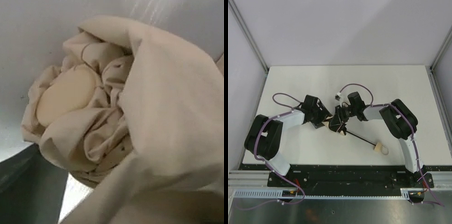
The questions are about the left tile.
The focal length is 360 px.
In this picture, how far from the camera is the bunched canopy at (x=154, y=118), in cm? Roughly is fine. 9 centimeters
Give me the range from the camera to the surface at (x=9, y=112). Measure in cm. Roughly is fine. 14 centimeters
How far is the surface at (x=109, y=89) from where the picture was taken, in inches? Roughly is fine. 4 inches
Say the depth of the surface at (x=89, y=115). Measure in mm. 107 millimeters
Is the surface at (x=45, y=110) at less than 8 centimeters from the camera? no
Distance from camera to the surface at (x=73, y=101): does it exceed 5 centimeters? yes
